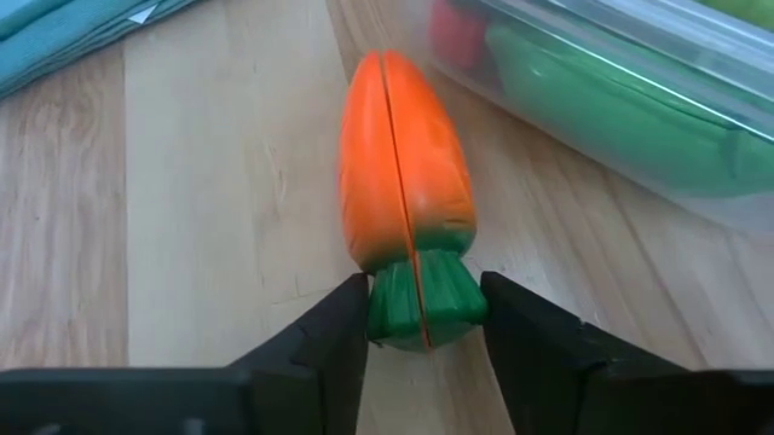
To set a cup down as far from the light-blue cloth seen at x=87, y=23 as possible, which side of the image should it go on, right or left? Right
Which vertical line of a 3x3 composition grid lies closer to the light-blue cloth seen at x=87, y=23: right or left? Left
